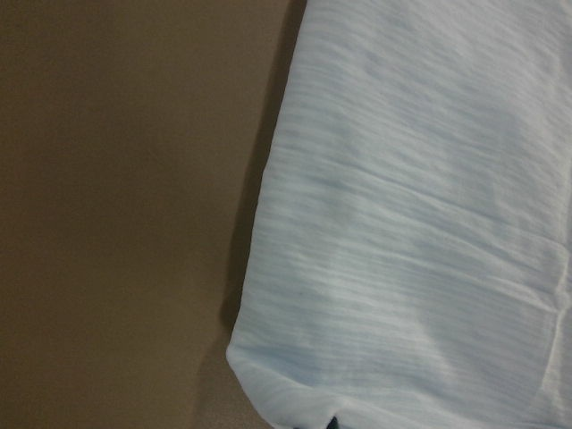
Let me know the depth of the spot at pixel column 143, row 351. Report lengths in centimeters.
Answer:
16.5 centimeters
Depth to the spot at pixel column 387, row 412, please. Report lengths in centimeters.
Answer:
18.4 centimeters
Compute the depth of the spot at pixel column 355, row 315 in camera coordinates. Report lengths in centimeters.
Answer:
17.7 centimeters
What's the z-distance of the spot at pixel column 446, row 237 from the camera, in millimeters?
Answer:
187 millimeters
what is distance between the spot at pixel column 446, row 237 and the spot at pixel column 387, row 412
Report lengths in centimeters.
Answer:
8.2 centimeters
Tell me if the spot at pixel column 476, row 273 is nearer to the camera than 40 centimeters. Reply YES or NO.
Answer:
YES
